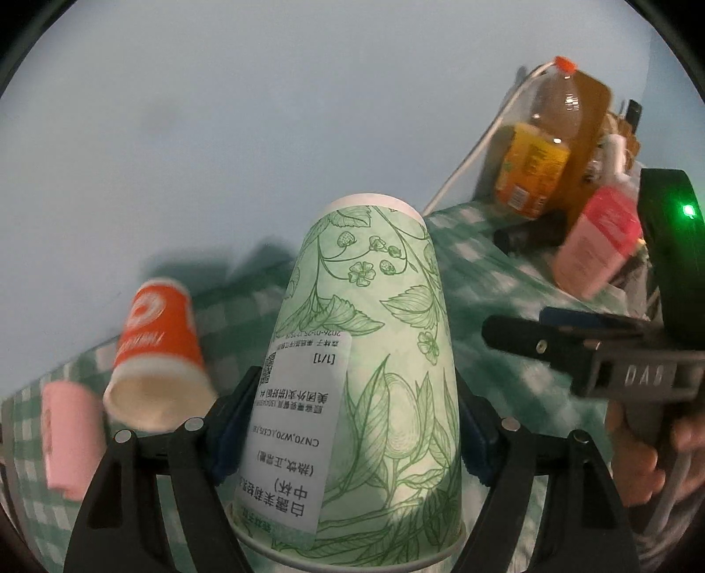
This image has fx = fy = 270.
[request] farther from camera: the orange paper cup at [154, 348] or the tall green leaf-patterned paper cup at [366, 353]?
[reply] the orange paper cup
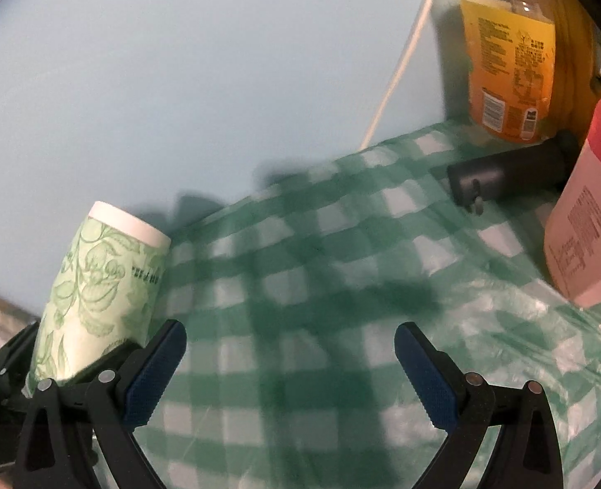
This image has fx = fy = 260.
[request] farther from camera: pixel [175, 318] or the green checked tablecloth at [320, 299]?
[reply] pixel [175, 318]
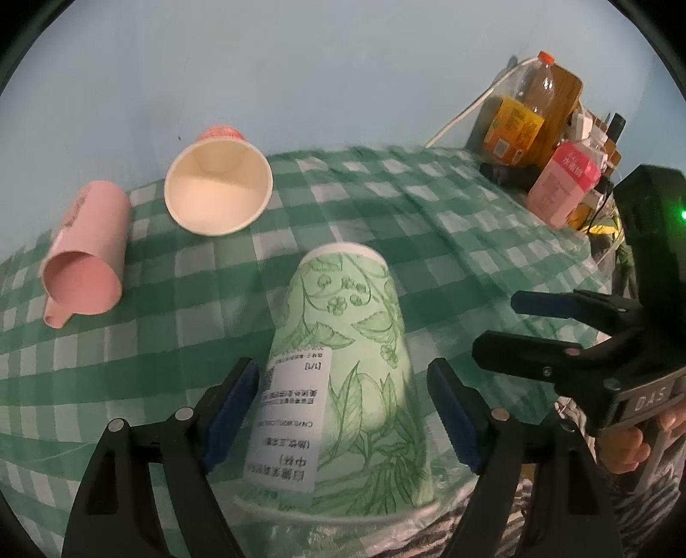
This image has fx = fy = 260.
[request] farther from camera: the green leaf-patterned paper cup at [347, 386] or pixel [308, 97]?
[reply] pixel [308, 97]
